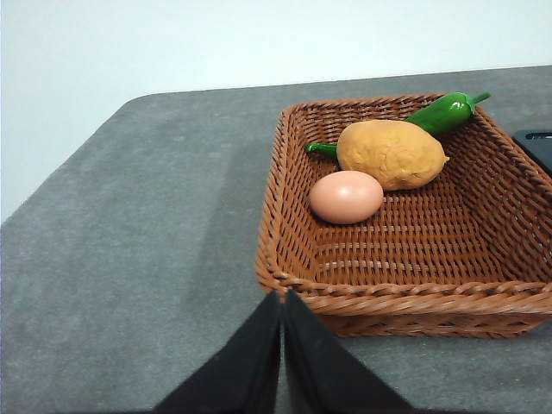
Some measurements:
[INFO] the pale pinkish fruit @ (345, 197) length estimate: 0.060 m
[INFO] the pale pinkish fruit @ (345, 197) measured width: 0.043 m
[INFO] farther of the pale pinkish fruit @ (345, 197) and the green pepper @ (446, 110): the green pepper
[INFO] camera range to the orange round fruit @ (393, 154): 0.325 m
